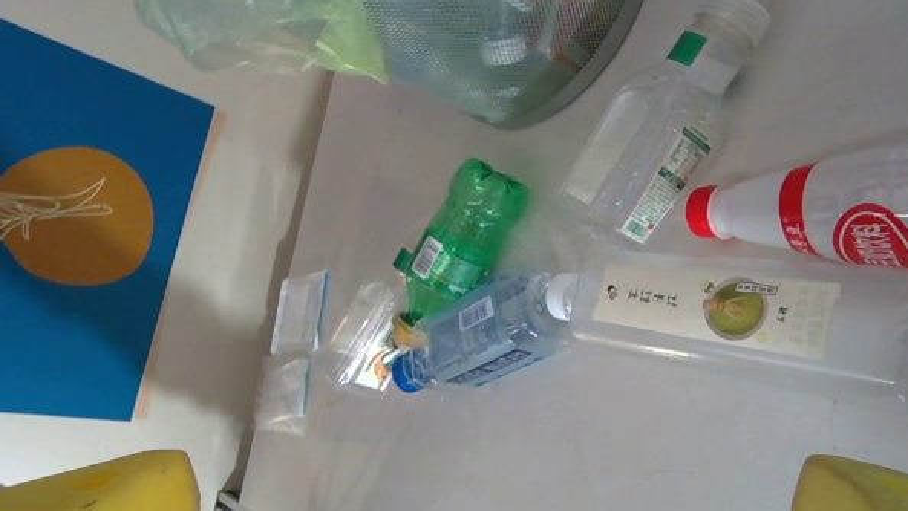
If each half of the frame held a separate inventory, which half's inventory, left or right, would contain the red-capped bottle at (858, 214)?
right
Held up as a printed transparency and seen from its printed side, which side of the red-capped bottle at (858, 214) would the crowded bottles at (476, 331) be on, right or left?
left
